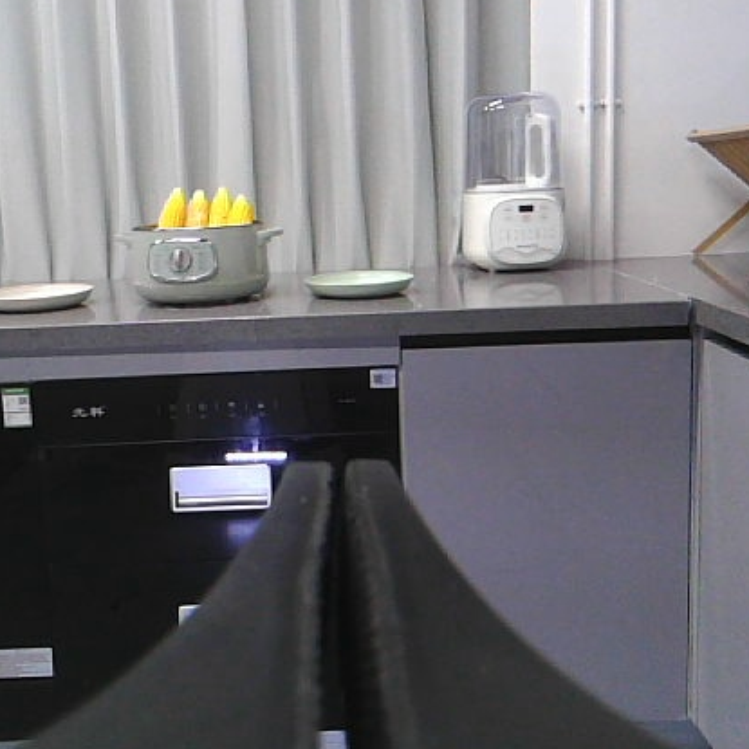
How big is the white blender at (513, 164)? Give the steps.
Actual size ~ 35.4 cm
Edges: (513, 94), (513, 268)
Size in pixels = 268 - 94 = 174 px
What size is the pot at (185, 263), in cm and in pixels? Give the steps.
Actual size ~ 24.5 cm
Edges: (126, 266), (267, 261)
Size in pixels = sqrt((267 - 126)**2 + (266 - 261)**2) = 141 px
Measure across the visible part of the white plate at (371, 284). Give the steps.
Actual size ~ 17.6 cm
Edges: (307, 284), (408, 284)
Size in pixels = 408 - 307 = 101 px
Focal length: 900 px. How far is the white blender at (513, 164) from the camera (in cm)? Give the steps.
Depth = focal length * actual size / size in pixels = 900 * 35.4 / 174 = 183.1 cm
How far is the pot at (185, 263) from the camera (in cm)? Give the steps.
Depth = focal length * actual size / size in pixels = 900 * 24.5 / 141 = 156.4 cm
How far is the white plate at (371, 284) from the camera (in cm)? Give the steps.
Depth = focal length * actual size / size in pixels = 900 * 17.6 / 101 = 156.8 cm
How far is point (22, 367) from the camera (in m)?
1.431
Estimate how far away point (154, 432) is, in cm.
145.1
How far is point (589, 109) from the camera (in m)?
1.971
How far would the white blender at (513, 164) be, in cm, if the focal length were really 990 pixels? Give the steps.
Depth = focal length * actual size / size in pixels = 990 * 35.4 / 174 = 201.4 cm
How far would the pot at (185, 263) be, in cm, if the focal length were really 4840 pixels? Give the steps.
Depth = focal length * actual size / size in pixels = 4840 * 24.5 / 141 = 841.0 cm
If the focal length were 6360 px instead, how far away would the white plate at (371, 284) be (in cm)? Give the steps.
Depth = focal length * actual size / size in pixels = 6360 * 17.6 / 101 = 1108.3 cm
